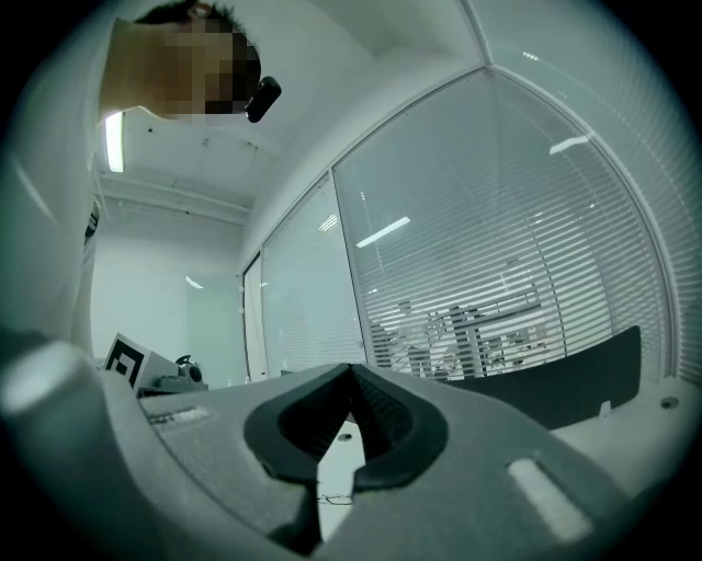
<question>Looking at this photo, is pixel <441, 359> or pixel <227, 149> farther from where the picture was taken?
a. pixel <441, 359>
b. pixel <227, 149></question>
<answer>b</answer>
<question>Looking at this photo, is pixel <330, 161> or pixel <283, 319> farther from where the picture was taken?
a. pixel <330, 161>
b. pixel <283, 319></question>
<answer>b</answer>
<question>Looking at this photo, is pixel <229, 373> or pixel <309, 139> farther from where the picture was taken?
a. pixel <229, 373>
b. pixel <309, 139></question>
<answer>a</answer>
<question>please estimate depth for pixel <272, 144>
a. 5 ft
b. 9 ft</question>
<answer>a</answer>
